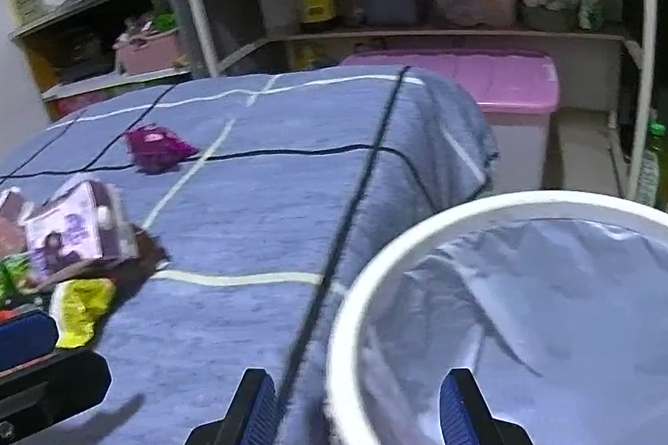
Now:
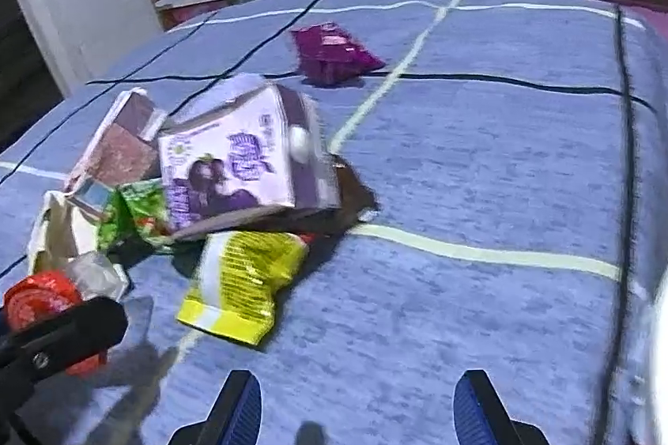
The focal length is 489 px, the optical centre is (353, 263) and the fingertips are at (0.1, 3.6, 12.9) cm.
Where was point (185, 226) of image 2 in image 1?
[43, 280]
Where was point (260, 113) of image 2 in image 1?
[80, 199]
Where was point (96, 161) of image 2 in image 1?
out of view
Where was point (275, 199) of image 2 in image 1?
[91, 254]
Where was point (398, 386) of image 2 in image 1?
[165, 366]
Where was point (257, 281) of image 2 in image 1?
[82, 309]
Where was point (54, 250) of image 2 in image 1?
out of view
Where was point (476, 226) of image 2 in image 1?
[230, 262]
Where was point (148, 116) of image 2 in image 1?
[20, 208]
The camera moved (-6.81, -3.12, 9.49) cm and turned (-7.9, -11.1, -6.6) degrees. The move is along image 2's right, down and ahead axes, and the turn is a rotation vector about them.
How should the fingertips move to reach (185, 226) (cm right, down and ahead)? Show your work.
In image 1: (43, 280)
Lens distortion: large, but it mostly cancels out here
With the camera's turn undone = (43, 280) rotated by (7.9, 11.1, 6.6) degrees = (164, 186)
Shift in y = 186 − 226 = -40 px
Pixels from centre = 186 − 263 = -77 px
Depth = (focal length × move down − pixels from centre × move ahead) ÷ shift = (489 × (-3.12) − (-77) × 9.49) ÷ (-40) = (-1525.68 − (-730.73)) ÷ (-40) = -794.95 ÷ (-40) = 19.9 cm
Right of the camera ≈ -7.2 cm
Down from the camera ≈ -1.6 cm
From the fingertips = (right, down, depth) − fingertips = (-7.2, -1.6, 19.9) − (0.1, 3.6, 12.9) = (-7.3, -5.2, 7.0) cm
Between the fingers? no
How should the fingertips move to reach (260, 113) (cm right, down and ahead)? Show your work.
In image 1: (80, 199)
Lens distortion: too large to triangulate
Depth by eye ≈ 18.2 cm
Right of the camera ≈ -3.6 cm
Down from the camera ≈ -5.9 cm
From the fingertips = (right, down, depth) − fingertips = (-3.6, -5.9, 18.2) − (0.1, 3.6, 12.9) = (-3.7, -9.5, 5.3) cm
Between the fingers? no
